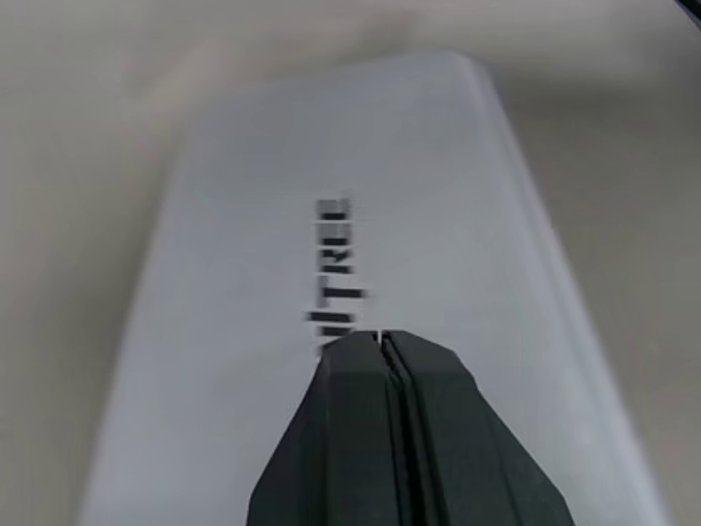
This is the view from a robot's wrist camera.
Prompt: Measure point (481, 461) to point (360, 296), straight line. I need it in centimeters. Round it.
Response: It comes to 5 centimeters.

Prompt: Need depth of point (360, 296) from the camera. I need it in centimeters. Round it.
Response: About 11 centimeters from the camera.

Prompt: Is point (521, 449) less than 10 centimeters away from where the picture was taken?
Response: yes

